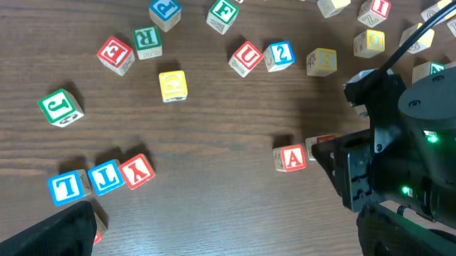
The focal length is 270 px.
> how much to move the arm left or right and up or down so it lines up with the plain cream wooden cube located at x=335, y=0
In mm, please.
159 right; 60 up
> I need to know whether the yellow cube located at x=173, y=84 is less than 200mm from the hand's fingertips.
No
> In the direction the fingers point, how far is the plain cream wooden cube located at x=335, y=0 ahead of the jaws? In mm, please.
351
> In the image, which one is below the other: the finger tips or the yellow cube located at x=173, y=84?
The finger tips
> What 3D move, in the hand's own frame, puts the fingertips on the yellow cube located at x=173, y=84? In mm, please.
60 left; 28 down; 237 forward
